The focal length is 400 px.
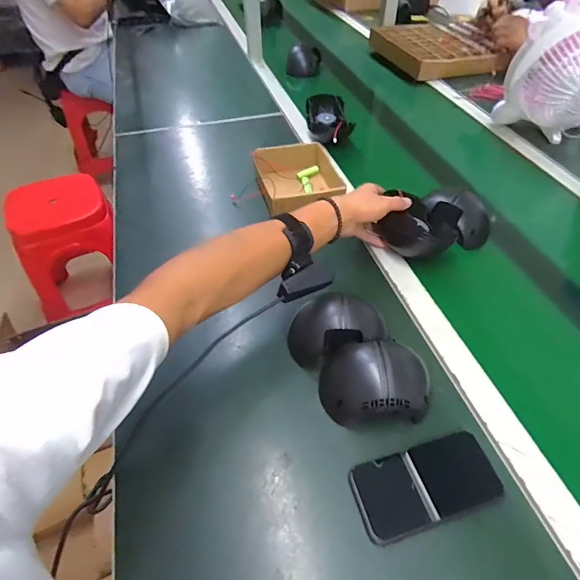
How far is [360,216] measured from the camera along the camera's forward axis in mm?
563

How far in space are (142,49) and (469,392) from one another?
5.213 ft

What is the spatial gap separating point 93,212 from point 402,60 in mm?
1082

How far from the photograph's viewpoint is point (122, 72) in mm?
1096

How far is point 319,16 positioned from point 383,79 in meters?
0.54

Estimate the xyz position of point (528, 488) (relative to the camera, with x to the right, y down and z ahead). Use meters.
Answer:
(0.246, 0.205, 0.403)

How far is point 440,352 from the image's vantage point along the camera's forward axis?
20.38 inches

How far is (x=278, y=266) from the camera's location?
468mm

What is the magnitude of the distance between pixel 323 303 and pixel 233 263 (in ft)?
0.46

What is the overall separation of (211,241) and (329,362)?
7.65 inches

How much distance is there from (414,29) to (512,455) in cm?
127.4

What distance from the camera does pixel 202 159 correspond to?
1.21 meters

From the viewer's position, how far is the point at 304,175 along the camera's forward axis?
77.3 centimetres

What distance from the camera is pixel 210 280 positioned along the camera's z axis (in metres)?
0.41

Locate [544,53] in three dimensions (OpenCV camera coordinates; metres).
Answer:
(0.514, -0.477, 0.772)

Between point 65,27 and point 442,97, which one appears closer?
point 442,97

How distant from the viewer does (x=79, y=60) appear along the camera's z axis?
163.4 centimetres

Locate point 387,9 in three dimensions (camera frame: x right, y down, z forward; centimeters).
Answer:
(30.9, -88.2, 122.0)

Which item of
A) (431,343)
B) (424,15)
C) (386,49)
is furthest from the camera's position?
(424,15)

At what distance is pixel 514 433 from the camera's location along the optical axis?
1.441 feet

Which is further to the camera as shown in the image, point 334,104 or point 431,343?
point 334,104

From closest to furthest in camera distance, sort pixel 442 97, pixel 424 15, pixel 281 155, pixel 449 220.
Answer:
1. pixel 449 220
2. pixel 281 155
3. pixel 442 97
4. pixel 424 15

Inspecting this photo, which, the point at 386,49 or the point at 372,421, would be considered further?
the point at 386,49
